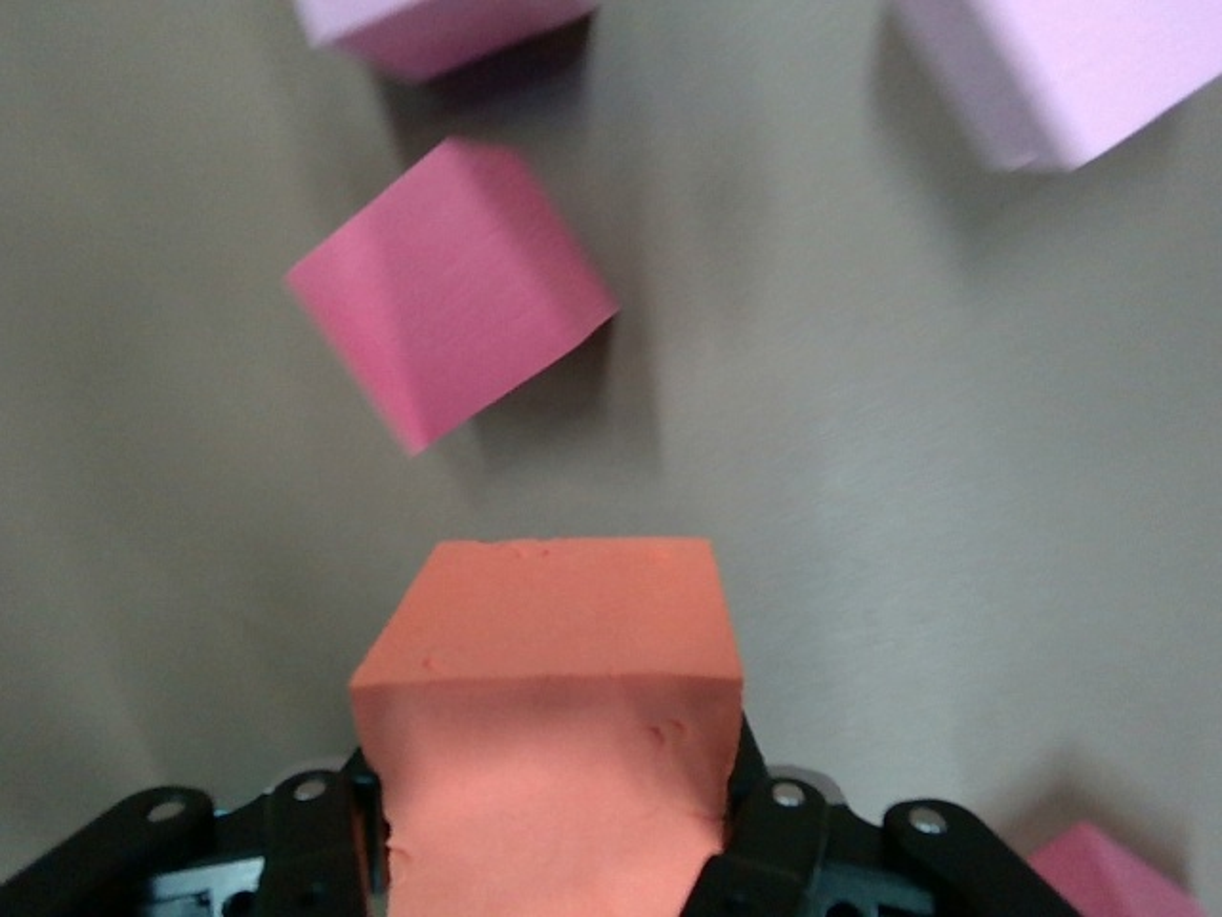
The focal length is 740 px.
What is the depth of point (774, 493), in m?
0.26
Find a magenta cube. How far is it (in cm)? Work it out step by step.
Pixel: (449, 289)
Endpoints: (383, 191), (520, 384)
Span in the image = sqrt((520 - 383)^2 + (384 - 191)^2) = 237 px
Actual span ≈ 6.0 cm
Distance = focal length * actual span / span in the image = 740 * 6.0 / 237 = 18.7 cm
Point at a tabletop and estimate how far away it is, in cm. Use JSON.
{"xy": [917, 478], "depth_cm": 25.2}
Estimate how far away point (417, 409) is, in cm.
20.7
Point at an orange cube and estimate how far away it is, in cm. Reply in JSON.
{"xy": [547, 719], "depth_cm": 11.1}
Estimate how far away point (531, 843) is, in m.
0.12
